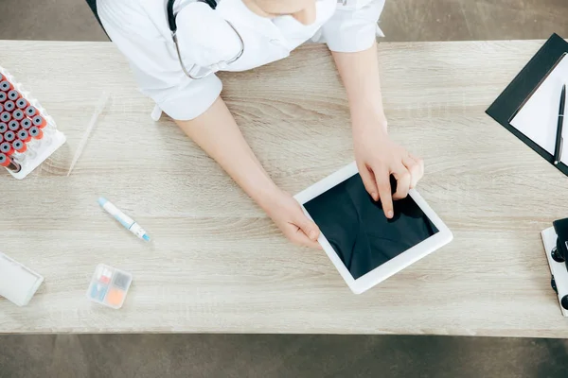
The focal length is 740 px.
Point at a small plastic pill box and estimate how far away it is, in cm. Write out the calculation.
Position in the image: (109, 286)
Edge pixels: (97, 302), (121, 270)
Apparent size = sqrt((121 - 97)^2 + (302 - 270)^2) = 40 px
Actual size: about 7.4 cm
Depth = focal length * actual size / apparent size = 740 * 7.4 / 40 = 136.9 cm
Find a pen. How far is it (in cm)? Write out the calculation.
Position in the image: (559, 128)
Edge pixels: (557, 164), (564, 84)
Apparent size = sqrt((564 - 557)^2 + (164 - 84)^2) = 80 px
Actual size: about 15.1 cm
Depth = focal length * actual size / apparent size = 740 * 15.1 / 80 = 139.7 cm
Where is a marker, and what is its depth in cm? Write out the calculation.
Position in the image: (123, 219)
Edge pixels: (98, 198), (149, 240)
Apparent size = sqrt((149 - 98)^2 + (240 - 198)^2) = 66 px
Actual size: about 12.0 cm
Depth = focal length * actual size / apparent size = 740 * 12.0 / 66 = 134.5 cm
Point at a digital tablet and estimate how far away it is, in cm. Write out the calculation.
Position in the image: (370, 229)
Edge pixels: (294, 197), (431, 251)
Apparent size = sqrt((431 - 294)^2 + (251 - 197)^2) = 147 px
Actual size: about 26.1 cm
Depth = focal length * actual size / apparent size = 740 * 26.1 / 147 = 131.4 cm
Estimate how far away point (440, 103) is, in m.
1.413
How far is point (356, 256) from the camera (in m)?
1.298
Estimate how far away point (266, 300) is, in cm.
133.9
